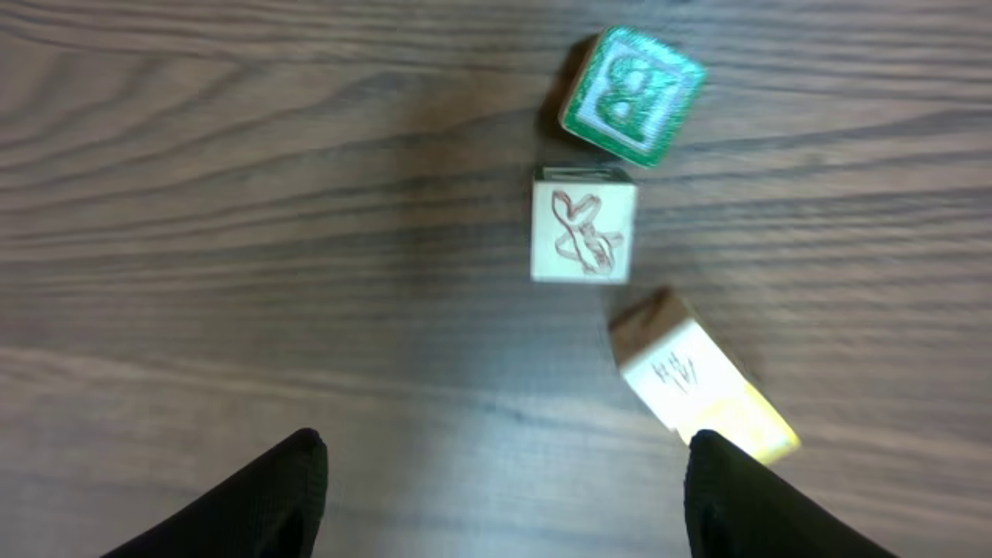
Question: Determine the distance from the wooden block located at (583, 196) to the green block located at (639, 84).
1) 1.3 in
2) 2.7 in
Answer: 1

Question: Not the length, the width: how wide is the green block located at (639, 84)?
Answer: 1.2 in

